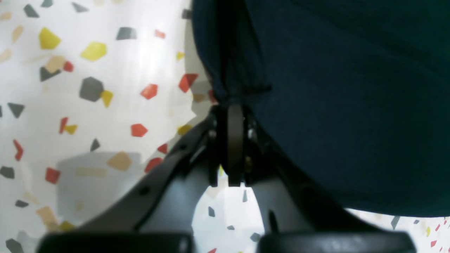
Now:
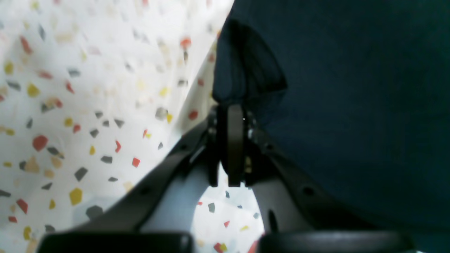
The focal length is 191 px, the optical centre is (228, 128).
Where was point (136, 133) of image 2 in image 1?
[48, 126]
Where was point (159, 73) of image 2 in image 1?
[79, 16]
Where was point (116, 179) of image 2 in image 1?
[22, 205]
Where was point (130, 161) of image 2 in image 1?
[44, 175]
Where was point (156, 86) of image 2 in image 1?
[76, 40]
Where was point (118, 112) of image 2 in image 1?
[9, 90]
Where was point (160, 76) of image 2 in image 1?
[83, 22]
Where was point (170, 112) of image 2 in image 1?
[107, 86]
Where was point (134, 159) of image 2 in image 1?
[50, 170]
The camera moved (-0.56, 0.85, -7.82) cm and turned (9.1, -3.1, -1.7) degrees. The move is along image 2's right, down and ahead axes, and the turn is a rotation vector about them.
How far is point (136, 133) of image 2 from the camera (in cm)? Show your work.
Match in image 1: (48, 126)
Lens distortion: small
Without the rotation = (48, 126) rotated by (-9.1, 3.1, 1.7) degrees = (65, 151)
Shift in x = 65 - 136 = -71 px
Pixels from centre = 65 - 228 = -163 px
Depth = (focal length × move right - pixels from centre × move ahead) / shift = (191 × (-0.56) - (-163) × (-7.82)) / (-71) = (-106.96 - 1274.66) / (-71) = -1381.62 / (-71) = 19.5 cm
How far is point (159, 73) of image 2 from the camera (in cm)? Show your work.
Match in image 1: (79, 16)
Lens distortion: small
Without the rotation = (79, 16) rotated by (-9.1, 3.1, 1.7) degrees = (108, 53)
Shift in x = 108 - 159 = -51 px
Pixels from centre = 108 - 228 = -120 px
Depth = (focal length × move right - pixels from centre × move ahead) / shift = (191 × (-0.56) - (-120) × (-7.82)) / (-51) = (-106.96 - 938.4) / (-51) = -1045.36 / (-51) = 20.5 cm
